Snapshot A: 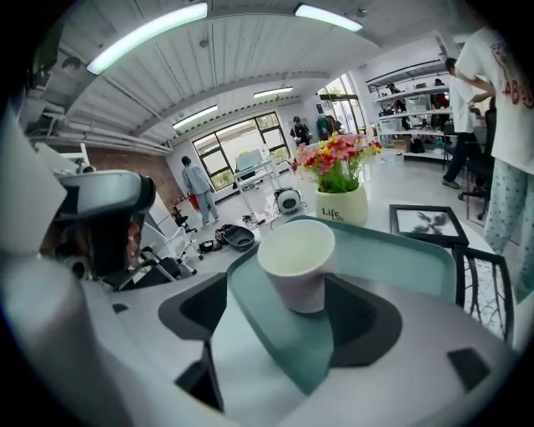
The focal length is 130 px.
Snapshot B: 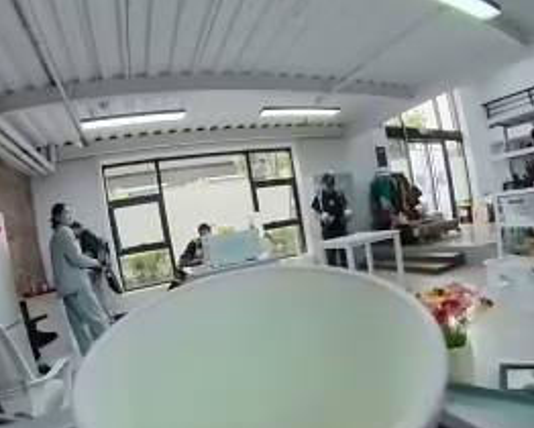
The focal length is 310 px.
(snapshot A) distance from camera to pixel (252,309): 0.16 m
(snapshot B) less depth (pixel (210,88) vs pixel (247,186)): pixel (210,88)
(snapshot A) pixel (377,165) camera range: 2.13 m
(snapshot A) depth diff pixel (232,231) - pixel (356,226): 1.43 m
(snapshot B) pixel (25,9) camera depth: 1.69 m
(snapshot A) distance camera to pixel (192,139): 3.67 m
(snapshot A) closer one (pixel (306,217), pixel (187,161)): pixel (306,217)
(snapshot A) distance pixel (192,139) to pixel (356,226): 5.23 m
